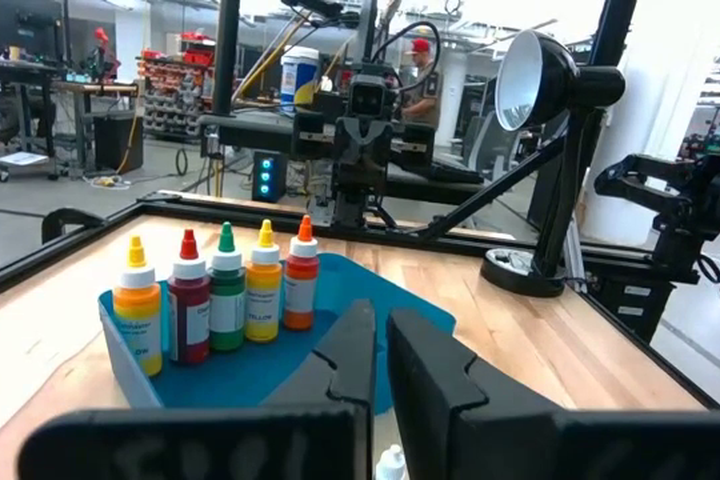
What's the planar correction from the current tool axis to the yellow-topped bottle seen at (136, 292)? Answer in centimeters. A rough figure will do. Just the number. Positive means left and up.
(17, -9)
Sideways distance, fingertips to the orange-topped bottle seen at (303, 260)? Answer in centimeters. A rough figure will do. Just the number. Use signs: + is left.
5
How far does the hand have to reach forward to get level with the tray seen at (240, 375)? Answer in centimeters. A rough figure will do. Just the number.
22
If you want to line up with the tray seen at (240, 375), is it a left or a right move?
left
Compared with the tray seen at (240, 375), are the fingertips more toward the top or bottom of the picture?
Top
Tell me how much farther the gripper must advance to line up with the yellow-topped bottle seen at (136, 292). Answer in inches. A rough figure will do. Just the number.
8
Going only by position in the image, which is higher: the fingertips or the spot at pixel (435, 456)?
The fingertips
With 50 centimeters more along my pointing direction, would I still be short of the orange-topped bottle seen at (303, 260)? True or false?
False
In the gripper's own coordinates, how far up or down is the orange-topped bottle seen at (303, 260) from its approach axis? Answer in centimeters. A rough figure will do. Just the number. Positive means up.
-11
